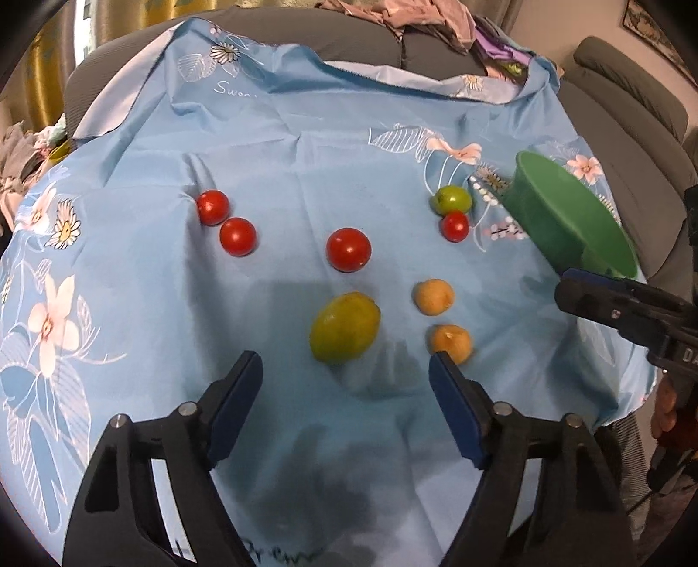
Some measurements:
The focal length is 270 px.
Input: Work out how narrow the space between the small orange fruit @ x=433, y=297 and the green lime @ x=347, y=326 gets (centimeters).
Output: 4.0
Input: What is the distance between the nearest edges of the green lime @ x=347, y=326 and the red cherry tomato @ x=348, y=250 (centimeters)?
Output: 3.4
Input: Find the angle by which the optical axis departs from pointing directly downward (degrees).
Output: 34
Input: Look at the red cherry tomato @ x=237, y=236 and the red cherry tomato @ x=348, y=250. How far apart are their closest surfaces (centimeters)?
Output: 5.2
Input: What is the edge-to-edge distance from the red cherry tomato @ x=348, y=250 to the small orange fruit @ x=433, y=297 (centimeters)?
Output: 3.8
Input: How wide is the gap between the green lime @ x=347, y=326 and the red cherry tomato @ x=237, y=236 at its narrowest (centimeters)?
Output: 7.5
